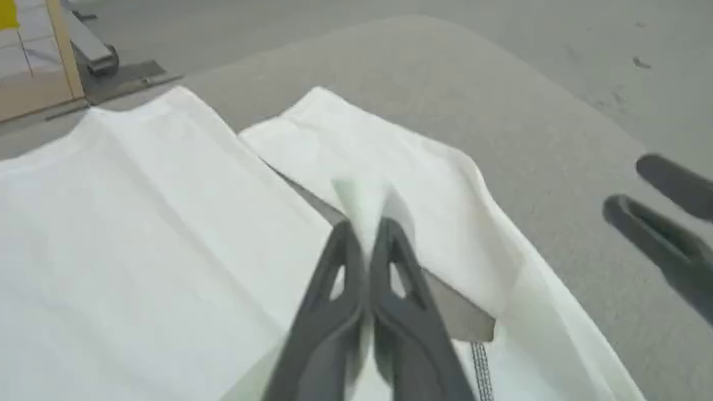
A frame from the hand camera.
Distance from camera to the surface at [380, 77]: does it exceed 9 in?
yes
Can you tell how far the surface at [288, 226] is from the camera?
Roughly 31.3 cm.
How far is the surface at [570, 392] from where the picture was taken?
I'd estimate 27.9 cm.
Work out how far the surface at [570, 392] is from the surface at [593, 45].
It's about 131.0 cm.
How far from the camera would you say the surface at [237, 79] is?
That's 41.7 cm.
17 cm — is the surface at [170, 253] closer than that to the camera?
no
